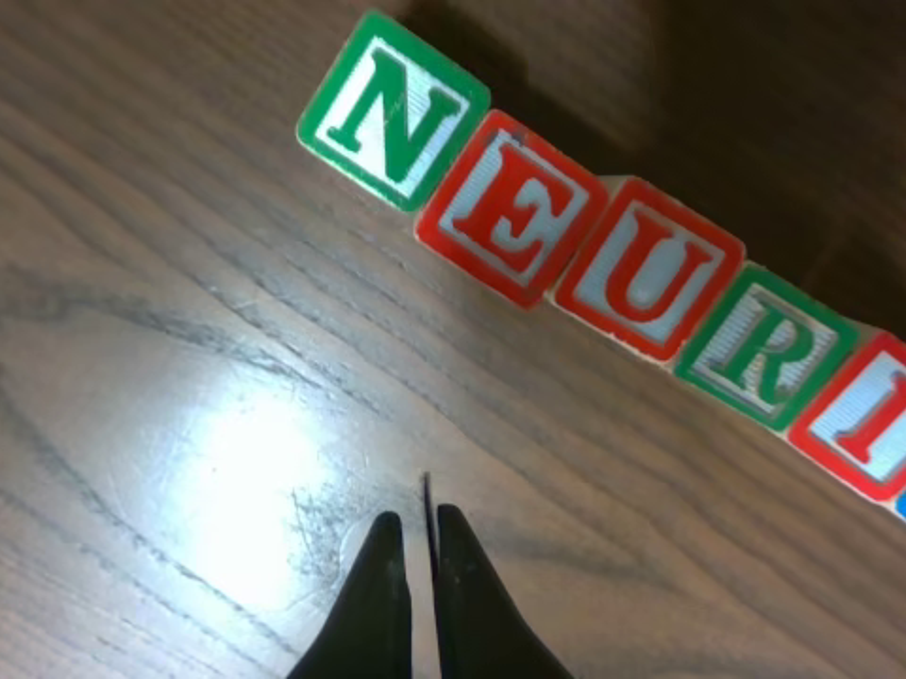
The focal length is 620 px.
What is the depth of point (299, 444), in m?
0.170
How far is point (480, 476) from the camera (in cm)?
17.1
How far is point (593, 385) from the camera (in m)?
0.163
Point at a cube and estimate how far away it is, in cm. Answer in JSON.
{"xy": [397, 106], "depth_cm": 11.9}
